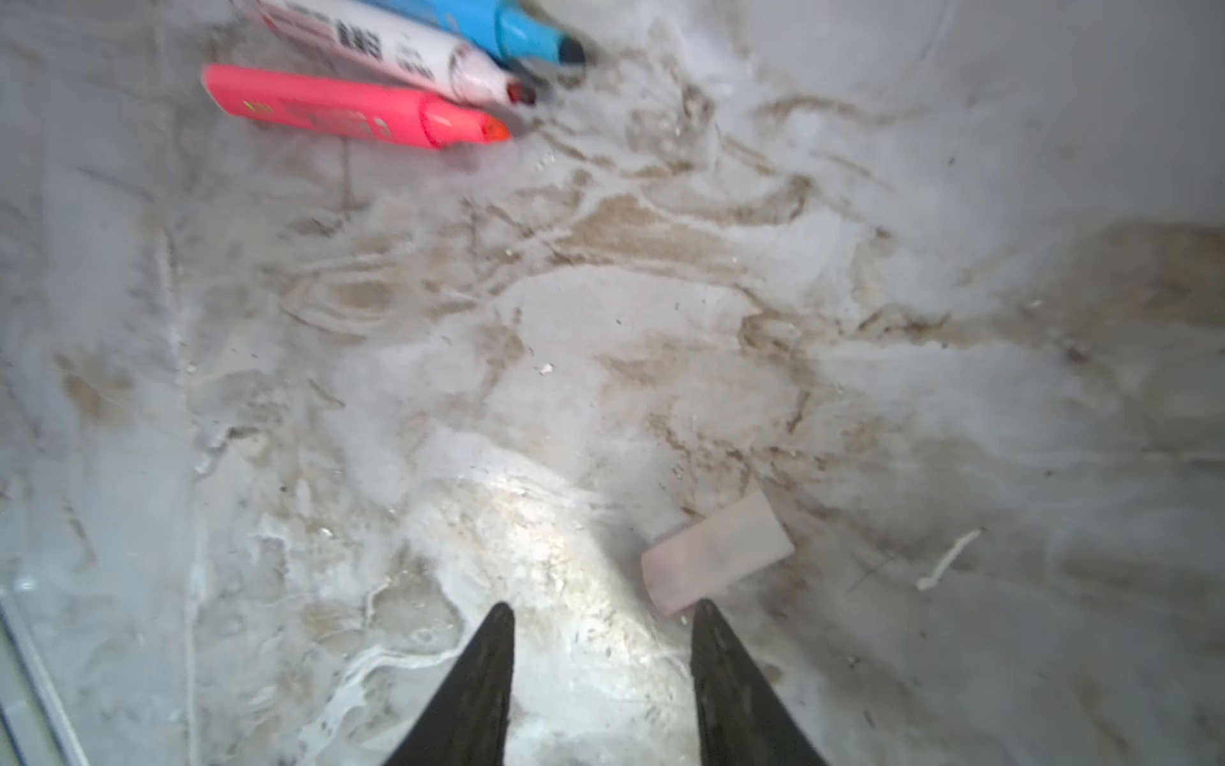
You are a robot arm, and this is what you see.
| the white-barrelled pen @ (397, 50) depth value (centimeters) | 12.8 |
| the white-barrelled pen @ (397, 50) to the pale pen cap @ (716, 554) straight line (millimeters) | 164 |
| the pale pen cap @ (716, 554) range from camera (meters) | 0.115 |
